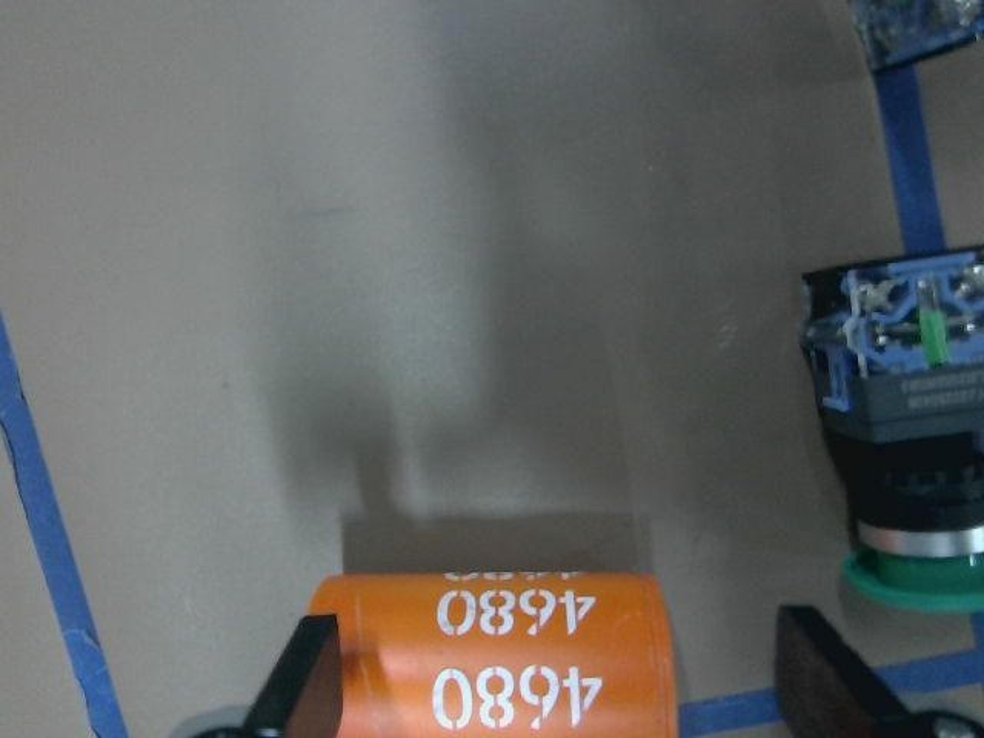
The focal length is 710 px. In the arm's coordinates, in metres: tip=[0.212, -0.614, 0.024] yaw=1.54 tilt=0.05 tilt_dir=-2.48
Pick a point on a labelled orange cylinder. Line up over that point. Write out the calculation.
Labelled orange cylinder: pixel (494, 655)
Going straight down, the gripper lands at: (551, 627)
Error right in the picture: about -0.013 m
Error up in the picture: about -0.001 m
Picture right, in the arm's axes = (cos(yaw), sin(yaw)) = (cos(1.54), sin(1.54)) = (0.031, 1.000)
Picture up, in the arm's axes = (-sin(yaw), cos(yaw)) = (-1.000, 0.031)
Move = error right * picture right + error up * picture up = -0.013 * (0.031, 1.000) + (-0.001) * (-1.000, 0.031) = (0.001, -0.013) m
Target = tip + move = (0.212, -0.614) + (0.001, -0.013) = (0.213, -0.627) m
Distance to move = sqrt(0.001^2 + (-0.013)^2) = 0.013 m
Already lined up (within 0.02 m)? 0.013 < 0.02, so yes
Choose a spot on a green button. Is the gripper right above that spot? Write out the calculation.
Green button: pixel (914, 445)
Going straight down, the gripper lands at: (551, 627)
Error right in the picture: about 0.080 m
Error up in the picture: about 0.040 m
Picture right, in the arm's axes = (cos(yaw), sin(yaw)) = (cos(1.54), sin(1.54)) = (0.031, 1.000)
Picture up, in the arm's axes = (-sin(yaw), cos(yaw)) = (-1.000, 0.031)
Move = error right * picture right + error up * picture up = 0.080 * (0.031, 1.000) + 0.040 * (-1.000, 0.031) = (-0.038, 0.081) m
Target = tip + move = (0.212, -0.614) + (-0.038, 0.081) = (0.174, -0.533) m
Distance to move = sqrt((-0.038)^2 + 0.081^2) = 0.089 m
Lined up (within 0.02 m)? 0.089 >= 0.02, so no
